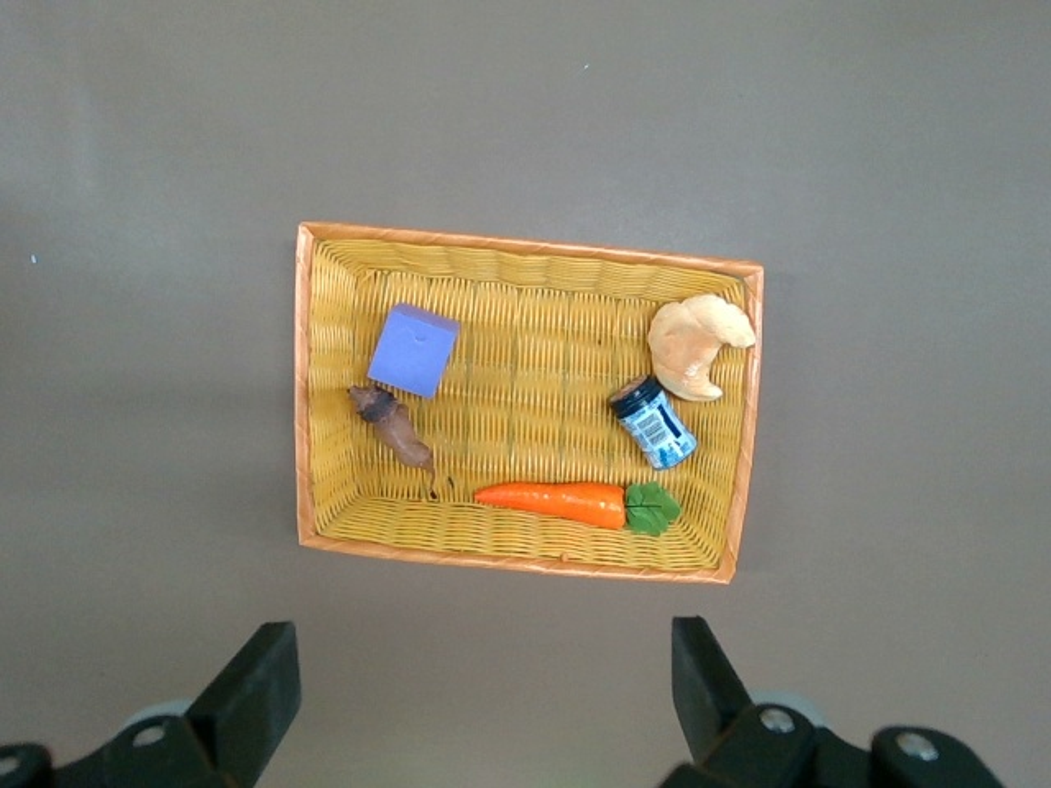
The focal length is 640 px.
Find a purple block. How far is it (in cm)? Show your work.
Position in the image: (417, 337)
Edges: (379, 338), (448, 361)
Span in the image = sqrt((448 - 379)^2 + (361 - 338)^2) = 73 px
Real span ≈ 5.9 cm
Depth = focal length * real span / span in the image = 640 * 5.9 / 73 = 51.7 cm
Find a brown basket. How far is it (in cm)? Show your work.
Position in the image: (552, 316)
Edges: (296, 385), (754, 426)
Span in the image = sqrt((754 - 296)^2 + (426 - 385)^2) = 460 px
Real span ≈ 39.1 cm
Depth = focal length * real span / span in the image = 640 * 39.1 / 460 = 54.4 cm
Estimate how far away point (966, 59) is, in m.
0.57
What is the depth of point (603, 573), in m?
0.56
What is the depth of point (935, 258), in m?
0.59
